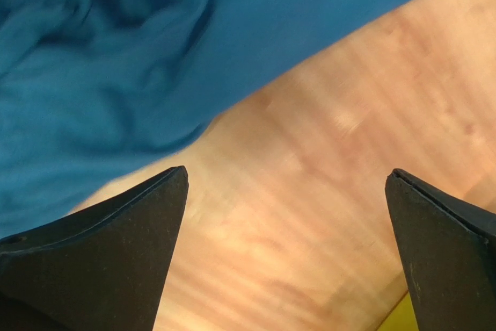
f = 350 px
Would the gripper have to move left or right to meet the blue cloth at <115, 38>?
Answer: left
What's the camera depth reading for the blue cloth at <115, 38> in centimetres? Round it. Leave out the unit.
Answer: 19
